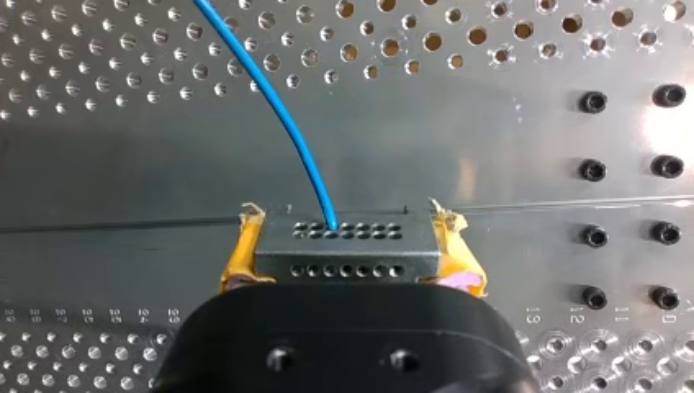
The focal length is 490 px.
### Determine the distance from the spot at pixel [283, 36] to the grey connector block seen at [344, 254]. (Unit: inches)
6.6 in

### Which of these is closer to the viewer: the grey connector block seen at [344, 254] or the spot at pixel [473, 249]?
the grey connector block seen at [344, 254]

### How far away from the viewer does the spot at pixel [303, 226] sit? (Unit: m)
0.125 m

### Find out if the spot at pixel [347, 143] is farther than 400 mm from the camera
no

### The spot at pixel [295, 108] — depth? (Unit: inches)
9.9 in

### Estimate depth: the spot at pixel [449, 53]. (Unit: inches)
9.1 in

